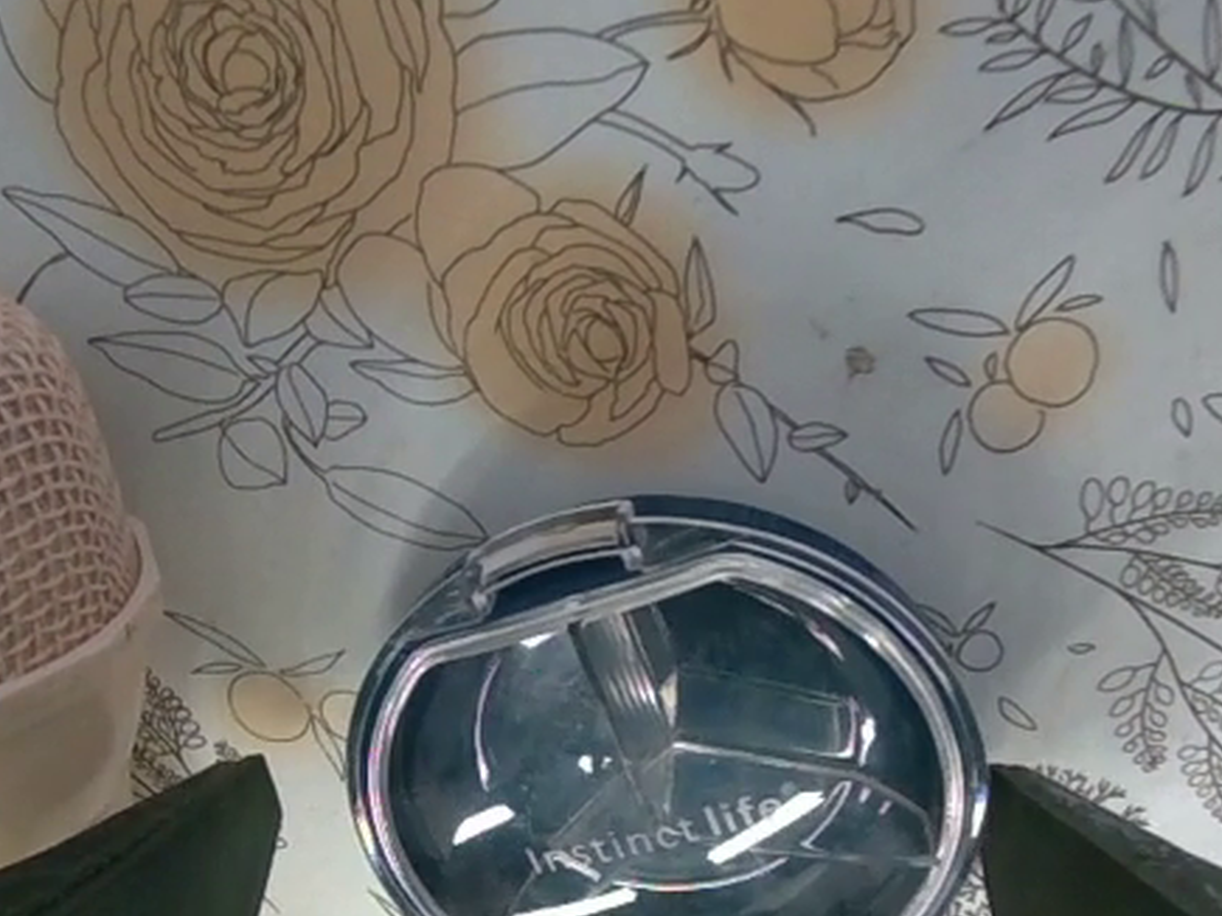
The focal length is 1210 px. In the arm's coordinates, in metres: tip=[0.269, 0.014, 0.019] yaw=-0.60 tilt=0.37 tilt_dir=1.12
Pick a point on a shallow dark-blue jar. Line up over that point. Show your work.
Shallow dark-blue jar: at (669, 765)
Going straight down, the gripper lands at: (620, 788)
Offset right in the image ≈ 0.007 m
Offset up in the image ≈ 0.007 m
Image right, in the arm's axes = (cos(yaw), sin(yaw)) = (cos(-0.60), sin(-0.60)) = (0.825, -0.565)
Image up, in the arm's axes = (-sin(yaw), cos(yaw)) = (0.565, 0.825)
Move = offset right × image right + offset up × image up = 0.007 × (0.825, -0.565) + 0.007 × (0.565, 0.825) = (0.010, 0.002) m
New position = tip + move = (0.269, 0.014) + (0.010, 0.002) = (0.279, 0.016) m
Distance to move = √(0.010² + 0.002²) = 0.010 m
Lined up before the move (within 0.02 m)? 0.010 < 0.02, so yes
